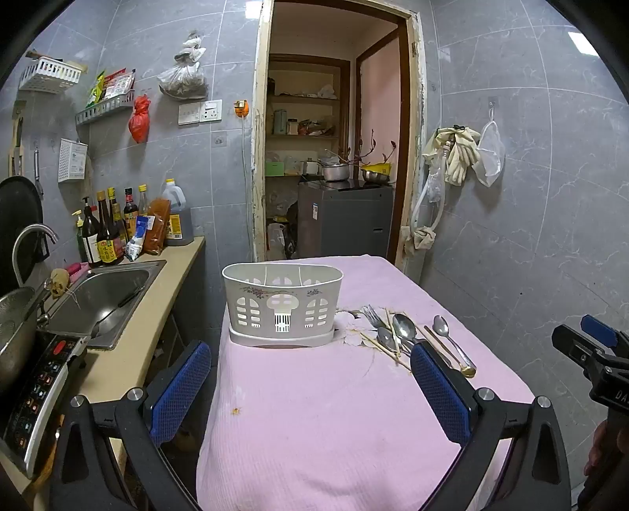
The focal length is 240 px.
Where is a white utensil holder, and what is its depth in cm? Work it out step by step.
Pixel: (278, 304)
Opposite edges: (227, 304), (336, 304)
Apparent span = 336 − 227 = 109 px
True span ≈ 17.5 cm
Depth = focal length × true span / apparent span = 240 × 17.5 / 109 = 38.5 cm
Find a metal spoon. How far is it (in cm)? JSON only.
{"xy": [440, 325], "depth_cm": 41.9}
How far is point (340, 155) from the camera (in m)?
2.022
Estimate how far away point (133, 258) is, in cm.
68.6
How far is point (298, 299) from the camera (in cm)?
35.5
